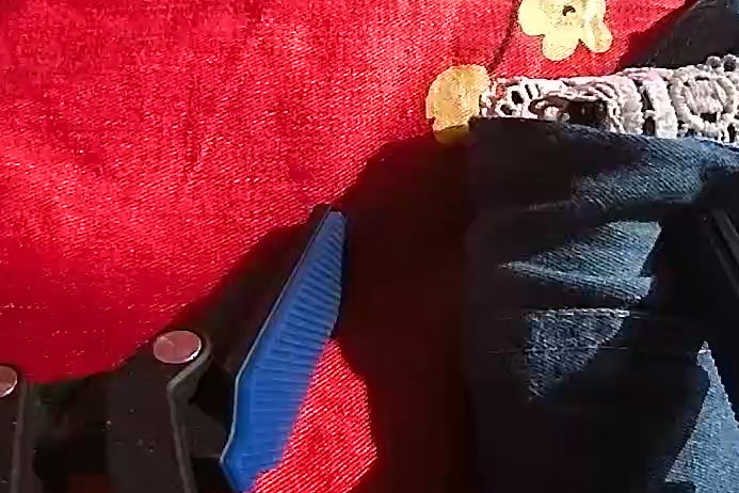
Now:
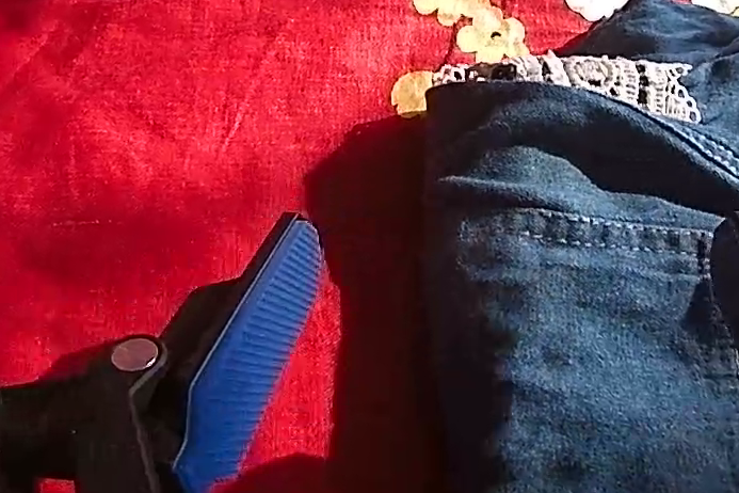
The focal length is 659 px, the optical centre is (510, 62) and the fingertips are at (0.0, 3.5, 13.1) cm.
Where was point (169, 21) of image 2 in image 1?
out of view
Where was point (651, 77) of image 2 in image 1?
out of view
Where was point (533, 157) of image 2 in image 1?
[632, 237]
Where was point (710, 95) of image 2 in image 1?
out of view
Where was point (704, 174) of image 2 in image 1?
out of view
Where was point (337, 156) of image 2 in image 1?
[348, 201]
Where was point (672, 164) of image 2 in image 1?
out of view
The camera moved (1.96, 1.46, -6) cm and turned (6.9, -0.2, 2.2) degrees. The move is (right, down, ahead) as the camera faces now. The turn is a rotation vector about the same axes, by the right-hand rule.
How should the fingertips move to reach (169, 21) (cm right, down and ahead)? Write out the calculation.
Same point in image 1: out of view, so can't triangulate
Depth ~ 18.3 cm
Right of the camera ~ -10.5 cm
Down from the camera ~ -1.3 cm
Offset = (right, down, depth) - fingertips = (-10.5, -1.3, 18.3) - (0.0, 3.5, 13.1) = (-10.5, -4.8, 5.2) cm
If I closed now, would that point be between the fingertips? no
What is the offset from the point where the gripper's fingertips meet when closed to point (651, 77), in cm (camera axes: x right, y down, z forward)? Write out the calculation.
Same point in image 1: out of view, so can't triangulate
Depth ~ 18.5 cm
Right of the camera = (x - centre x) * depth / focal length = (651 - 510) * 18.5 / 659 = 4.0 cm
Down from the camera = (y - centre y) * depth / focal length = (77 - 62) * 18.5 / 659 = 0.4 cm
Offset = (right, down, depth) - fingertips = (4.0, 0.4, 18.5) - (0.0, 3.5, 13.1) = (4.0, -3.1, 5.4) cm
If I closed now, would that point be between the fingertips? no
